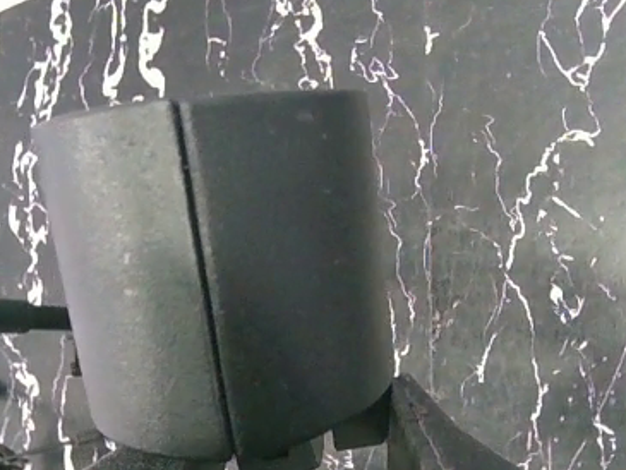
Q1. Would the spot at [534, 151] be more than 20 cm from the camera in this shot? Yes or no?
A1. Yes.

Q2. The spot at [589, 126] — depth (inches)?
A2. About 14 in.

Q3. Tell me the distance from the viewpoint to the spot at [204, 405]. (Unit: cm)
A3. About 8 cm.

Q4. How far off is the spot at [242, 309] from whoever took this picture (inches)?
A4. About 3 in.

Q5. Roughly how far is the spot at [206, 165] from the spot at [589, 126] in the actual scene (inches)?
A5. About 12 in.

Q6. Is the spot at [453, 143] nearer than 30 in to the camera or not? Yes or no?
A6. Yes.

